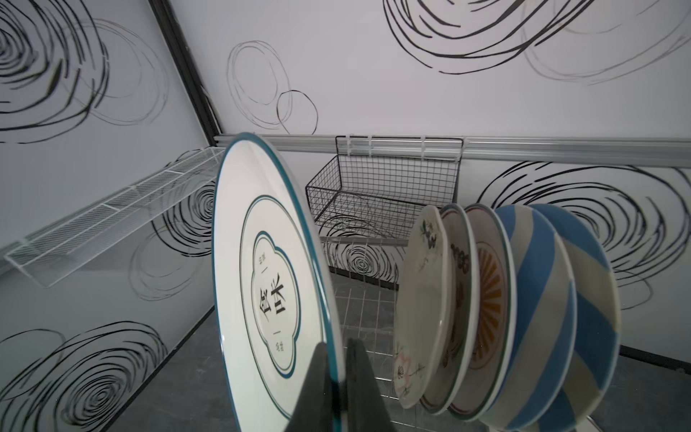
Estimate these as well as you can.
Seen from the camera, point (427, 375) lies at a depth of 0.188 m.
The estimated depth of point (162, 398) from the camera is 0.572 m.
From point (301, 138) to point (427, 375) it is 0.535 m.
